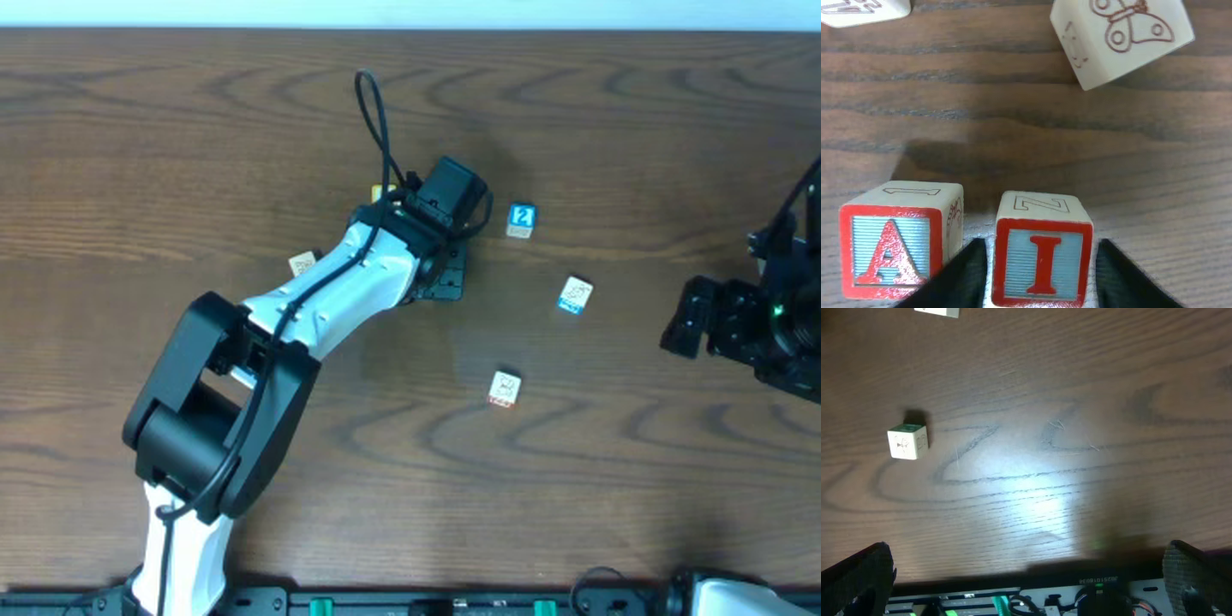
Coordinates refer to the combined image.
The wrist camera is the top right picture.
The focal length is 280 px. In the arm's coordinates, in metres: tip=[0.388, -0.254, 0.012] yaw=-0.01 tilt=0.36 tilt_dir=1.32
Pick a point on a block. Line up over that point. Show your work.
Block: at (894, 250)
Spot straight below the gripper: (1036, 252)
Offset right in the image ≈ -0.042 m
Offset up in the image ≈ 0.007 m
Image right, in the arm's axes = (cos(yaw), sin(yaw)) = (cos(-0.01), sin(-0.01)) = (1.000, -0.010)
Image up, in the arm's axes = (-sin(yaw), cos(yaw)) = (0.010, 1.000)
Move = offset right × image right + offset up × image up = -0.042 × (1.000, -0.010) + 0.007 × (0.010, 1.000) = (-0.042, 0.007) m
Target = tip + move = (0.388, -0.254) + (-0.042, 0.007) = (0.346, -0.247) m
Distance to move = √((-0.042)² + 0.007²) = 0.043 m
Lined up before the move (within 0.02 m)? 0.043 ≥ 0.02, so no
